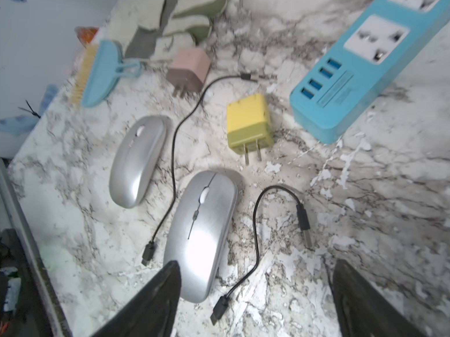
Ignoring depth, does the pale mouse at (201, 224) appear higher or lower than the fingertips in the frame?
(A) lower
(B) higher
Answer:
(B)
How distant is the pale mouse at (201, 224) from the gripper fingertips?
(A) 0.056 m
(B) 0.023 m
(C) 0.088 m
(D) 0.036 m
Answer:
(C)
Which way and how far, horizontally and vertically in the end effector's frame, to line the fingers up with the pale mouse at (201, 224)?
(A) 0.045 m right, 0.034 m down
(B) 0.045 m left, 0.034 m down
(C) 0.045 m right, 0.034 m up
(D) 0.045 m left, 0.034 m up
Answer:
(B)
